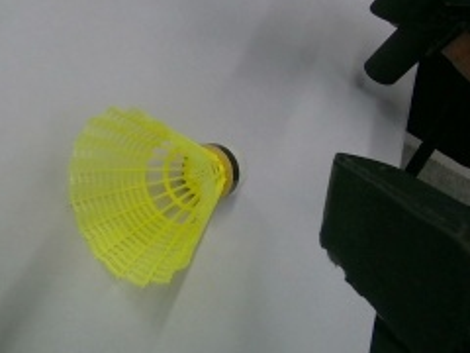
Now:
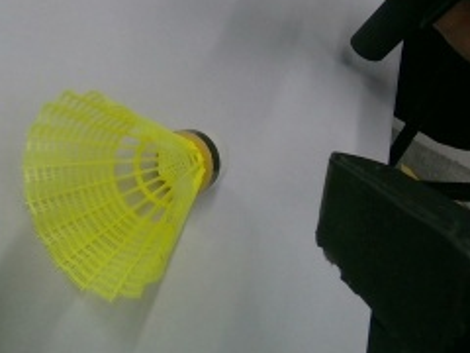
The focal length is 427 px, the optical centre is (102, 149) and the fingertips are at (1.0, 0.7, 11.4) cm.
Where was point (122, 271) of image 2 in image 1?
[152, 263]
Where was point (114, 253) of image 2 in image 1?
[145, 248]
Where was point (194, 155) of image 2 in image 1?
[217, 166]
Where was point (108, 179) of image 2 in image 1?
[141, 184]
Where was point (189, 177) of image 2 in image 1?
[211, 184]
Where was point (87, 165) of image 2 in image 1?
[123, 171]
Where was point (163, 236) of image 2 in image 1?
[188, 235]
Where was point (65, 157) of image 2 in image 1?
[105, 164]
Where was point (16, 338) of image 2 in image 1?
[59, 316]
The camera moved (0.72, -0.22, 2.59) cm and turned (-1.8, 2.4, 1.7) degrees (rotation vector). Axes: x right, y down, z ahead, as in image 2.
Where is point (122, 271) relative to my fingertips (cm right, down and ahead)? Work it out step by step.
Same point in image 1: (152, 263)
Lens distortion: small
With the camera's turn undone = (152, 263) rotated by (1.8, -2.4, -1.7) degrees = (137, 247)
Parallax in y = 247 - 271 = -24 px
Pixels from centre = 247 - 149 = 98 px
Depth = (focal length * move down - pixels from centre * move ahead) / parallax = (427 * (-0.22) - 98 * 2.59) / (-24) = (-93.94 - 253.82) / (-24) = -347.76 / (-24) = 14.5 cm
Right of the camera = (x - centre x) * depth / focal length = (122 - 102) * 14.5 / 427 = 0.7 cm
Down from the camera = (y - centre y) * depth / focal length = (271 - 149) * 14.5 / 427 = 4.1 cm
From the fingertips = (right, down, depth) - fingertips = (0.7, 4.1, 14.5) - (1.0, 0.7, 11.4) = (-0.3, 3.4, 3.1) cm
Would the fingertips close on that exact spot? no
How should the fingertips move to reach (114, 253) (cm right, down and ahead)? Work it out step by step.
Same point in image 1: (145, 248)
Lens distortion: small
With the camera's turn undone = (145, 248) rotated by (1.8, -2.4, -1.7) degrees = (129, 233)
Parallax in y = 233 - 253 = -20 px
Pixels from centre = 233 - 149 = 84 px
Depth = (focal length * move down - pixels from centre * move ahead) / parallax = (427 * (-0.22) - 84 * 2.59) / (-20) = (-93.94 - 217.56) / (-20) = -311.5 / (-20) = 15.6 cm
Right of the camera = (x - centre x) * depth / focal length = (114 - 102) * 15.6 / 427 = 0.4 cm
Down from the camera = (y - centre y) * depth / focal length = (253 - 149) * 15.6 / 427 = 3.8 cm
From the fingertips = (right, down, depth) - fingertips = (0.4, 3.8, 15.6) - (1.0, 0.7, 11.4) = (-0.6, 3.1, 4.2) cm
Would the fingertips close on that exact spot? no
